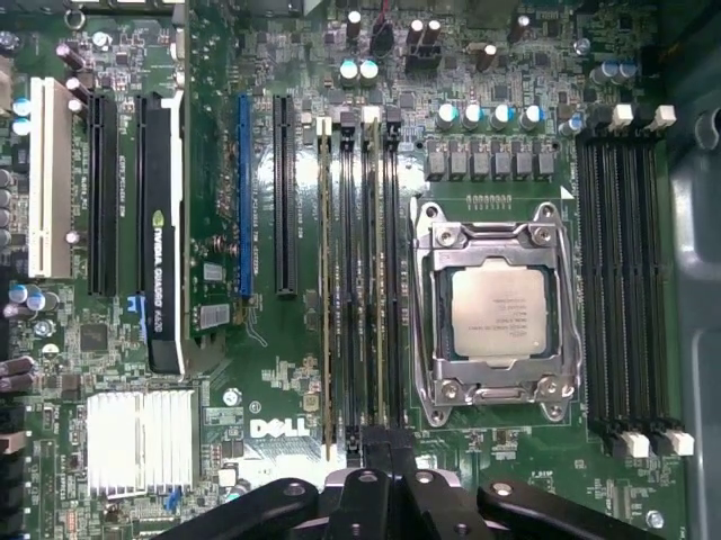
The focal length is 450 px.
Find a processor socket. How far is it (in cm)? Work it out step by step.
Location: (496, 309)
Edge pixels: (411, 312), (572, 307)
Size in pixels = √((572 - 411)² + (312 - 307)²) = 161 px
True size ≈ 7.6 cm
Depth = focal length · true size / size in pixels = 450 · 7.6 / 161 = 21.2 cm
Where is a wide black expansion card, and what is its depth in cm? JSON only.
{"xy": [161, 225], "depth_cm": 13.5}
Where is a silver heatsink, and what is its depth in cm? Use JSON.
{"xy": [140, 444], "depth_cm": 18.9}
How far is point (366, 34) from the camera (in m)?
0.212
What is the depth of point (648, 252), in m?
0.211
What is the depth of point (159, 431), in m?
0.191
